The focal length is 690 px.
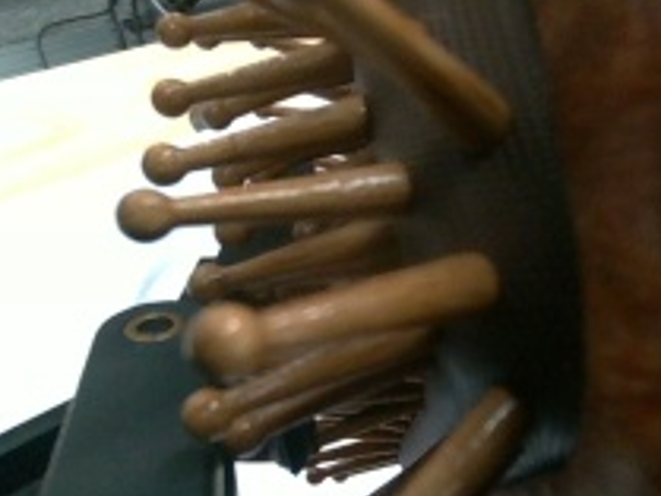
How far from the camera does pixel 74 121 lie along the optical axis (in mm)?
437

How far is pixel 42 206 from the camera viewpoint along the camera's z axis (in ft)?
1.264

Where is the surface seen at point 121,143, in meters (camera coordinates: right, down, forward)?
(-0.127, -0.063, 0.437)

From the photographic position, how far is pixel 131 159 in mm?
433

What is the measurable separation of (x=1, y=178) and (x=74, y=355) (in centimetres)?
12.0

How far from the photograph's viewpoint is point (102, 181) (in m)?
0.412

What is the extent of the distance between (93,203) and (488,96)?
0.368 metres

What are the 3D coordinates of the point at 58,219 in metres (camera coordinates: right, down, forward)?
(-0.145, -0.015, 0.382)

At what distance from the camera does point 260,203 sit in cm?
7.3

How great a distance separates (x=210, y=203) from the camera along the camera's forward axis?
7.2 centimetres

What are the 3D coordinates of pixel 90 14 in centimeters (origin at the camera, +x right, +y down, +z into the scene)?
(-48.0, -46.9, 145.3)

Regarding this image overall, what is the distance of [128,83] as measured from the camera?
0.476 meters

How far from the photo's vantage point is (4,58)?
4.234ft

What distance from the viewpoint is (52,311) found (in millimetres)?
346
